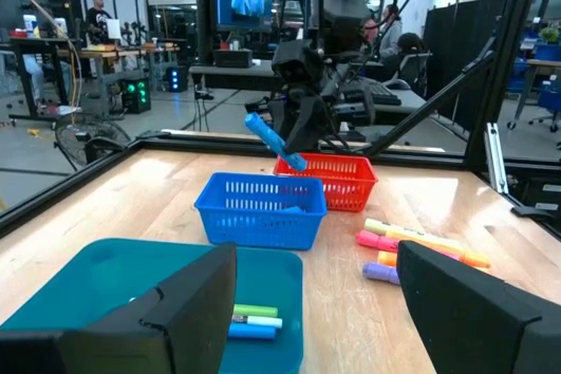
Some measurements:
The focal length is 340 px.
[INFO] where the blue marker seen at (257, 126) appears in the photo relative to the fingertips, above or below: Above.
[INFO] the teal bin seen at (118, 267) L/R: Left.
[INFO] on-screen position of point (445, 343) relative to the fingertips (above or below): Below.
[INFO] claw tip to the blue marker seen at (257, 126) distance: 29.2 centimetres.
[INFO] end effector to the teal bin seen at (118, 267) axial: 17.5 centimetres.
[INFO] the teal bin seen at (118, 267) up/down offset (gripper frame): Down: 11.6 centimetres.
